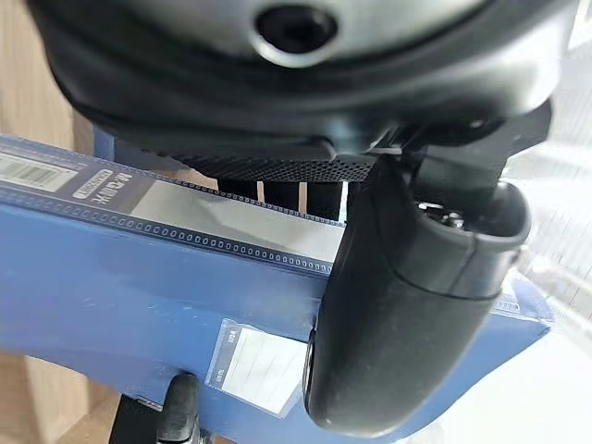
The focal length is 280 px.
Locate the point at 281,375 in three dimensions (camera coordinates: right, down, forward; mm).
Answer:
(-15, 74, 146)

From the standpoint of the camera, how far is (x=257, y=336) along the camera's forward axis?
0.416ft

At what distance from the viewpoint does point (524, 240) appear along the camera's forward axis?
0.054 meters

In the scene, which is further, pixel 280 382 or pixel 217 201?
pixel 280 382

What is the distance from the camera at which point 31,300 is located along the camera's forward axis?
12.7 centimetres

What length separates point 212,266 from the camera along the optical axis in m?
0.102

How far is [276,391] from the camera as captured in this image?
15.3cm

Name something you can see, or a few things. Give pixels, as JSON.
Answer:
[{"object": "barcode sticker", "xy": [37, 170]}]

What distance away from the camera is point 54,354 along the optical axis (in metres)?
0.154

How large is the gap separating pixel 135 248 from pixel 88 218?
0.019 m

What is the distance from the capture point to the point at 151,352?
145 mm

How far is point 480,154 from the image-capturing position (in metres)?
0.053

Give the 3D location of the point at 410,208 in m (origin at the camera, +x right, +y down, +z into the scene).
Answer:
(0.019, -0.005, 0.052)

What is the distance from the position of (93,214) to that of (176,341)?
0.072 m

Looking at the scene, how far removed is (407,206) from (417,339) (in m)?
0.029

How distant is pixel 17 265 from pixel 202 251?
3.25 inches

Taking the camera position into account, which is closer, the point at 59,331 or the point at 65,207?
the point at 65,207

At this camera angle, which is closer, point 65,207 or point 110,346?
point 65,207
